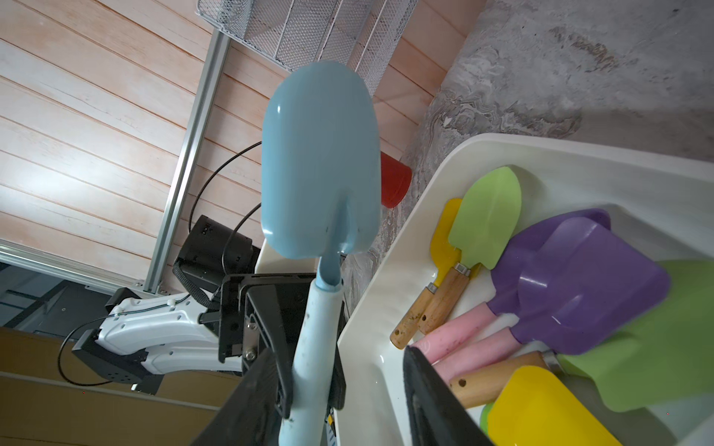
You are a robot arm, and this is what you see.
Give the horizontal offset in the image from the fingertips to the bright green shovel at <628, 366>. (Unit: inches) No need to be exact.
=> Right: 7 inches
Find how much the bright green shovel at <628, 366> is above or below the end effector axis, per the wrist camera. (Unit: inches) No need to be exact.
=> Down: 2 inches
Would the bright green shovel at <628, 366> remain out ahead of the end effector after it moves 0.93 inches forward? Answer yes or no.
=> Yes
